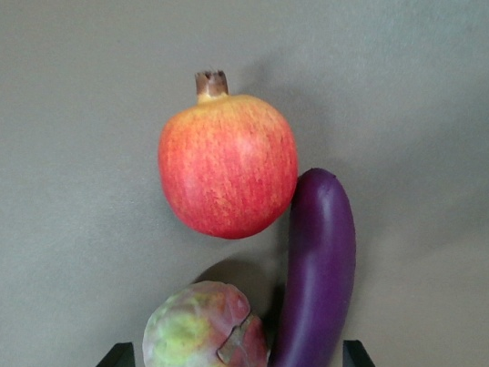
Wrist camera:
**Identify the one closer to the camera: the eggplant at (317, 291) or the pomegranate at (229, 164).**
the pomegranate

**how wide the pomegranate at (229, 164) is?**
7.1 cm

